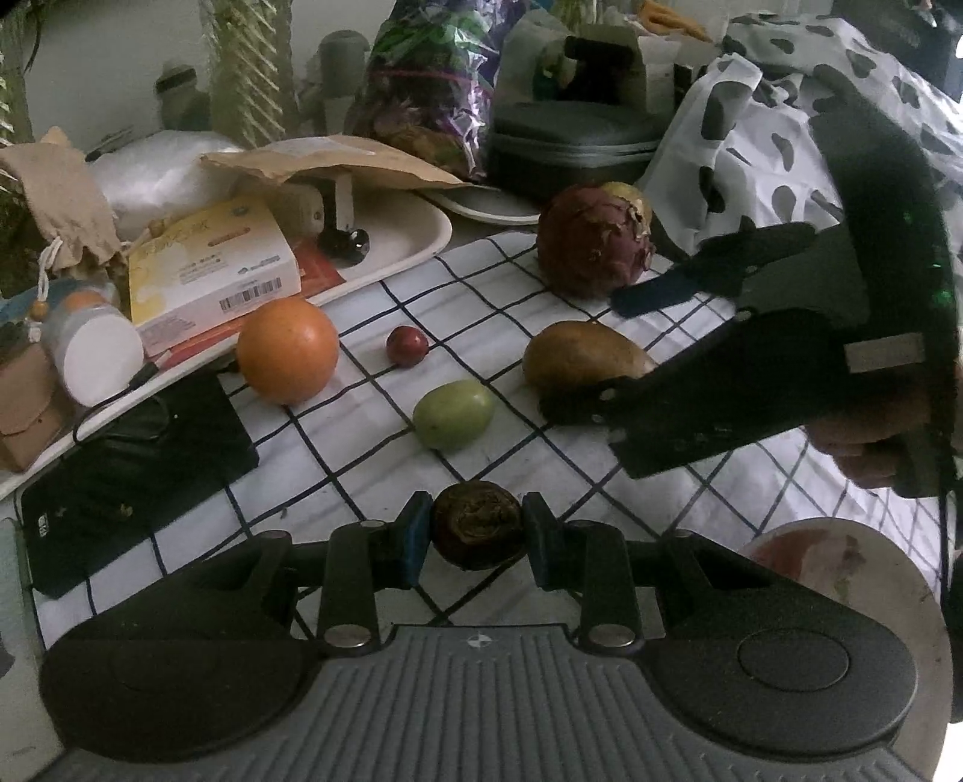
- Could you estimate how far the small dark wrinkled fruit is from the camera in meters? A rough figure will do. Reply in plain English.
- Approximately 0.13 meters.
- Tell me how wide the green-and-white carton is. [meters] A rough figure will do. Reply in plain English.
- I'd need a view that shows the green-and-white carton, and this one doesn't.
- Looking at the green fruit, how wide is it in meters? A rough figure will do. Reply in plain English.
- About 0.04 meters, judging by the image.
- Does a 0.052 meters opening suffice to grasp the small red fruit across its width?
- yes
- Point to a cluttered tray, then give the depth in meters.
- 416,241, 0.31 meters
